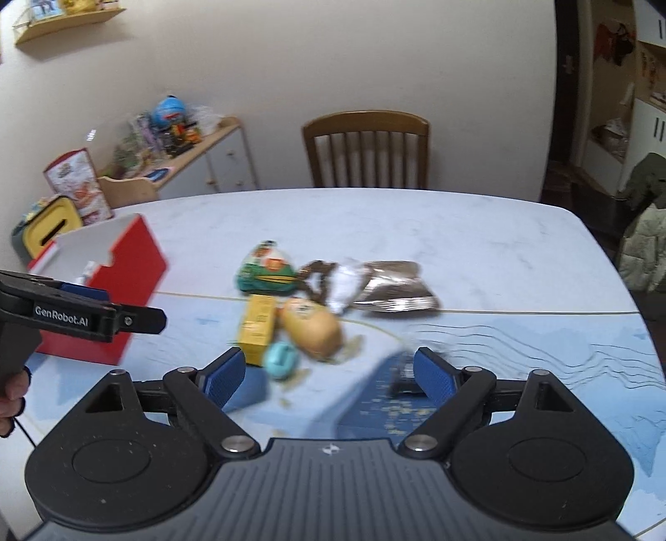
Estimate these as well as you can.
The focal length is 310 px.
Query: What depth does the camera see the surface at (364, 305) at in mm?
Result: About 335 mm from the camera.
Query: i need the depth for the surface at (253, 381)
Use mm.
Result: Close to 305 mm.
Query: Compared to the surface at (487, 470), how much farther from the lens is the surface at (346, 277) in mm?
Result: Something like 317 mm.
